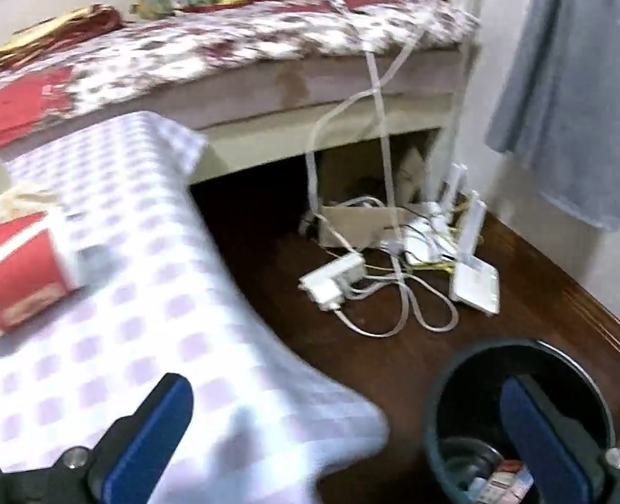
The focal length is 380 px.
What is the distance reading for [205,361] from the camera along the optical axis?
0.170m

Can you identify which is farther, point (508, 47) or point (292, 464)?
point (508, 47)

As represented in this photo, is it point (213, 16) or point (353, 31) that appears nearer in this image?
point (353, 31)

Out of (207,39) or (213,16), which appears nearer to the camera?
(207,39)

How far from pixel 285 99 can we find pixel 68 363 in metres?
0.572

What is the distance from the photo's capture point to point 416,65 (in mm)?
709

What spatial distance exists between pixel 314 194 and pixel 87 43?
71.5 centimetres

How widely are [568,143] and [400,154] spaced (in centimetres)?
53.3

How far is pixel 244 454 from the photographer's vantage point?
0.136 m

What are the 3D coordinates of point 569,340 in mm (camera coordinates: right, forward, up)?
(570, 677, -191)

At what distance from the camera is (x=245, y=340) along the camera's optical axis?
7.32 inches

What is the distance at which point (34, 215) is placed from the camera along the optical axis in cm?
18.3

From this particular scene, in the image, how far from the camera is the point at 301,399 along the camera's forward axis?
7.50 inches

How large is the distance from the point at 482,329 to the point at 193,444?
716mm

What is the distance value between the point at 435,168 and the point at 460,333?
47.8 cm

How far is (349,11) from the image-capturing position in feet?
2.100

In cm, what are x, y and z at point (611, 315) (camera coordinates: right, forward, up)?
(66.0, 63.0, -13.3)

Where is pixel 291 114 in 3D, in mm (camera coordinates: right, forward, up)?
(-36, 659, 251)

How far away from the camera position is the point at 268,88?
0.600 m

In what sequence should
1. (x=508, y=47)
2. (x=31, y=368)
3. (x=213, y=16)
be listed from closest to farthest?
(x=31, y=368)
(x=508, y=47)
(x=213, y=16)

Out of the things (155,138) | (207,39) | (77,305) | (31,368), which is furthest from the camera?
(207,39)

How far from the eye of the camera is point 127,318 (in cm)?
19.2

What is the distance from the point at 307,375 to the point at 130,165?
255mm
